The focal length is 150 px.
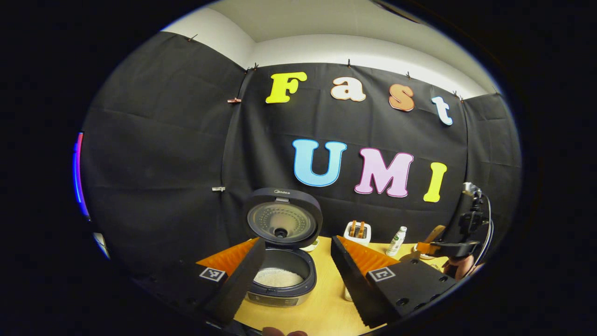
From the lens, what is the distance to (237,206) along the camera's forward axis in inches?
40.68

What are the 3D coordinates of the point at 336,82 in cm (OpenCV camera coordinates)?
(27.8, -70.3, 87.1)

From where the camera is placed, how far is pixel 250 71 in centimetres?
102.2

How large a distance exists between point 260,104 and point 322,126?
52.2 centimetres

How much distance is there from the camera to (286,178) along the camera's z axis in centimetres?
99.2

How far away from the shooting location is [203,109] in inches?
29.67

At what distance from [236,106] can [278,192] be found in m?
1.019

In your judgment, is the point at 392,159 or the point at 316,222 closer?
the point at 316,222

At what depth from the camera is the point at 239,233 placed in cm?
102.1

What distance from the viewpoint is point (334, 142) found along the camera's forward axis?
35.23 inches

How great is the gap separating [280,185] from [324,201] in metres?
0.317

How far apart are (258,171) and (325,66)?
1046 millimetres

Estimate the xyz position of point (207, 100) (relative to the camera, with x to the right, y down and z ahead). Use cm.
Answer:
(-60.6, -52.7, 75.9)

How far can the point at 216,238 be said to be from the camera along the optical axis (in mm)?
925

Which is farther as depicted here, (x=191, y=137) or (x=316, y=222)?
(x=191, y=137)

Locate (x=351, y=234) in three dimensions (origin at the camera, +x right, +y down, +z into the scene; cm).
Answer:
(25.1, 34.0, 60.4)

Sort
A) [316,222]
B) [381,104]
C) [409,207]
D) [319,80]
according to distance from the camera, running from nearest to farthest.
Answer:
[316,222]
[409,207]
[381,104]
[319,80]

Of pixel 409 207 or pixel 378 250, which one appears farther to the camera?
pixel 409 207

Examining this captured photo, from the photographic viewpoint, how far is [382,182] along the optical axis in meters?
0.810

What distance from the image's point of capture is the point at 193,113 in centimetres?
68.9

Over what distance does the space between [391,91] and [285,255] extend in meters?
1.237

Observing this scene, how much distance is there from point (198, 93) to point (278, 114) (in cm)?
58.7

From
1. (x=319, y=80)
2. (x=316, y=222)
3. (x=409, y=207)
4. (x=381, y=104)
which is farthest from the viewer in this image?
(x=319, y=80)
